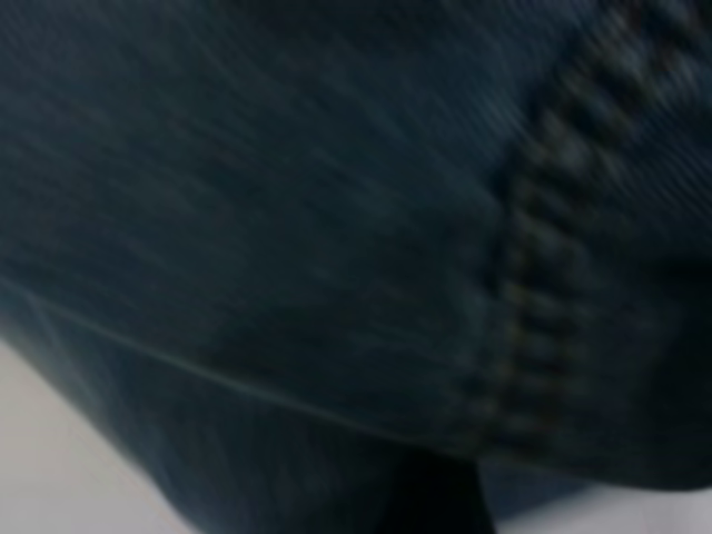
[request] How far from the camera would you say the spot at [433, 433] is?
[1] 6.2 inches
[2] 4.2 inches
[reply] [2]
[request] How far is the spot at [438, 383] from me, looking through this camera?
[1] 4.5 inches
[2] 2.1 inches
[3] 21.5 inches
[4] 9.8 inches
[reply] [1]
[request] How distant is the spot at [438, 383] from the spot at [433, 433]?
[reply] 0.4 inches
